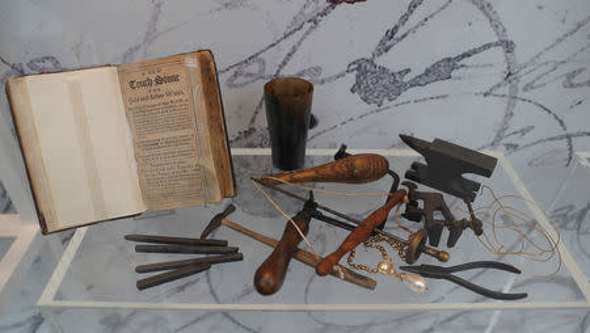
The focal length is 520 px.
Does the open old book measure wider than 0.098 m across?
=> Yes.
For my lab report, what is the width of the black drinking glass? Give it in metres. Tell me briefly.
=> Close to 0.049 m.
open gripper how much for the book page seen at (79, 146)? Give it in metres. Tell me briefly.
=> 0.112 m wide.
Distance, the metal pliers seen at (466, 283) to the open old book seen at (122, 138)? Give it in metres. Tell me briefly.
=> That's roughly 0.399 m.
How far back from the lens is the open old book? Give it in metres. Tell me briefly.
=> Estimated at 0.554 m.
How far back from the lens is the book page seen at (79, 146)? Give it in metres. Tell me briefly.
=> The depth is 0.548 m.
